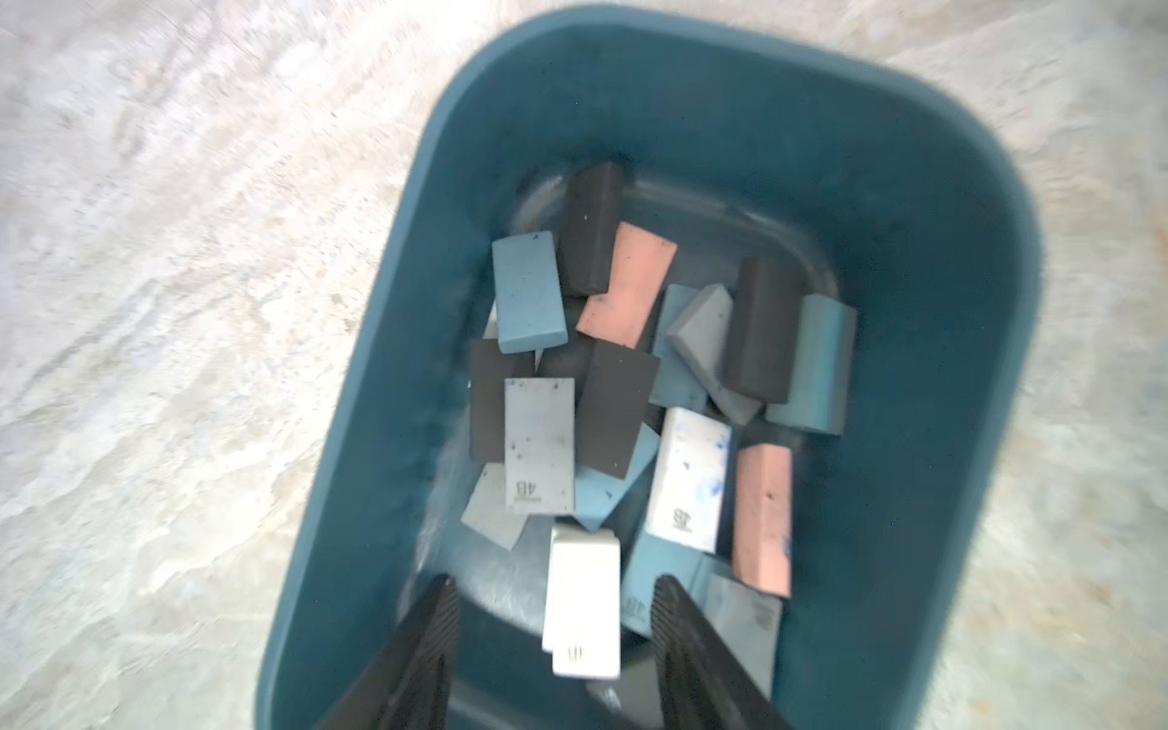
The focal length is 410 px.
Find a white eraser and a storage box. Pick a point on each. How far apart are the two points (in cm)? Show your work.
White eraser: pixel (585, 606), depth ≈ 14.8 cm
Storage box: pixel (948, 316), depth ≈ 11.4 cm
Gap across the image ≈ 13.7 cm
Depth gap = 14.8 − 11.4 = 3.4 cm
Distance = √(gap across the image² + depth gap²) = √(13.7² + 3.4²) = 14.1 cm
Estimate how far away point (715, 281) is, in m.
0.166
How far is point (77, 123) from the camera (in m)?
0.206
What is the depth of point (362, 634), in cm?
15.3
